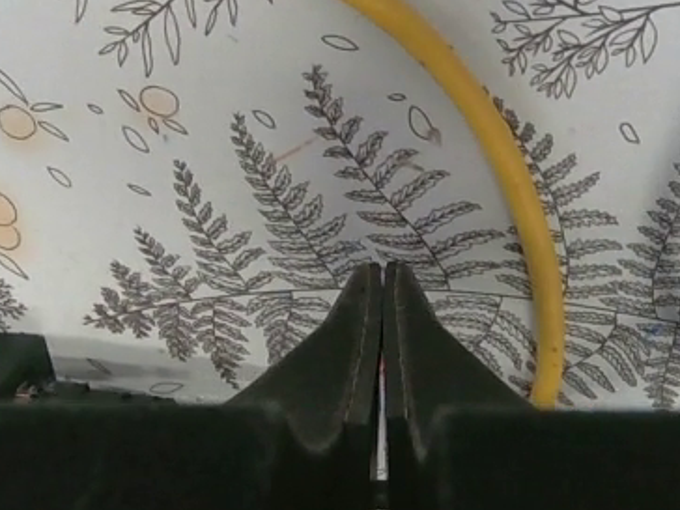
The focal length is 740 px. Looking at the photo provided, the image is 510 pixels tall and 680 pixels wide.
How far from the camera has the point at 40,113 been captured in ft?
0.518

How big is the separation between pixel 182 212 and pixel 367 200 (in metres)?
0.042

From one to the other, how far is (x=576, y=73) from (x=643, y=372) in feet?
0.239

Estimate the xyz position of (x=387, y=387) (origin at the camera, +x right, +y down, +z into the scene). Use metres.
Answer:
(0.006, 0.015, 0.088)

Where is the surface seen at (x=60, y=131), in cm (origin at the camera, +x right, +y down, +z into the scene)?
(-6.0, -2.7, 15.9)

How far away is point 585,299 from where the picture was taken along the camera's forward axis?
0.515ft

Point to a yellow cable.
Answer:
(410, 12)

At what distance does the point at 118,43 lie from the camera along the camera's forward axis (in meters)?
0.146

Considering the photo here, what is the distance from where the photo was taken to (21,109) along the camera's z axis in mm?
158

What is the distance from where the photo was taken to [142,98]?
0.151m

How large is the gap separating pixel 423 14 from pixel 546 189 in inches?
1.70

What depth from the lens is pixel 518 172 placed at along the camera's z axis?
0.141 m

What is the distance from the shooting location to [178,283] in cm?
17.5

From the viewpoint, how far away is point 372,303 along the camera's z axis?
12.0 centimetres

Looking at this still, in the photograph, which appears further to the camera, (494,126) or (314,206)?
(314,206)

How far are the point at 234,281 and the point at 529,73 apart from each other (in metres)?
0.081

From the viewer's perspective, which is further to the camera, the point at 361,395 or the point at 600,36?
the point at 600,36

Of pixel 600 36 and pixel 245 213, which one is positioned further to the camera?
pixel 245 213
